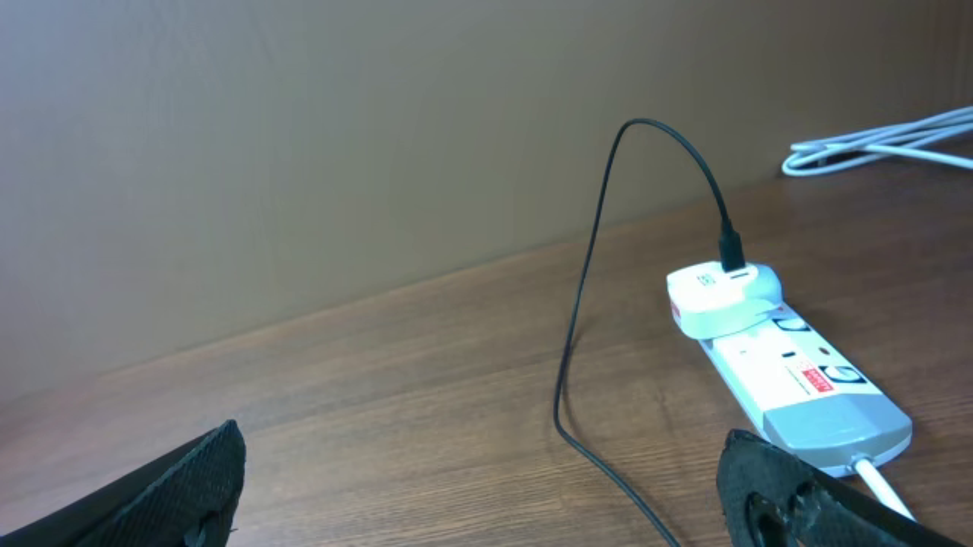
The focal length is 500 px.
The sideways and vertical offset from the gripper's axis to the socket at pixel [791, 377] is 182 mm to the right and 106 mm down.
